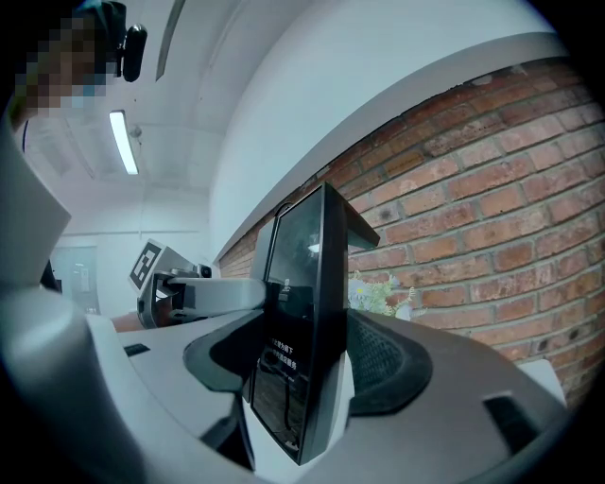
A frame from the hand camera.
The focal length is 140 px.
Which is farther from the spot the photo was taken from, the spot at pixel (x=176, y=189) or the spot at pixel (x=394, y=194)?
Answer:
The spot at pixel (x=176, y=189).
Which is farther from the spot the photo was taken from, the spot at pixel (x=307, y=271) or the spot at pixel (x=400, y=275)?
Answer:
The spot at pixel (x=400, y=275).
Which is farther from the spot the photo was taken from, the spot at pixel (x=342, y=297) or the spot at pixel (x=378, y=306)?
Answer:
The spot at pixel (x=378, y=306).
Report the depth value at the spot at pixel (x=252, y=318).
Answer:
7.8 centimetres.
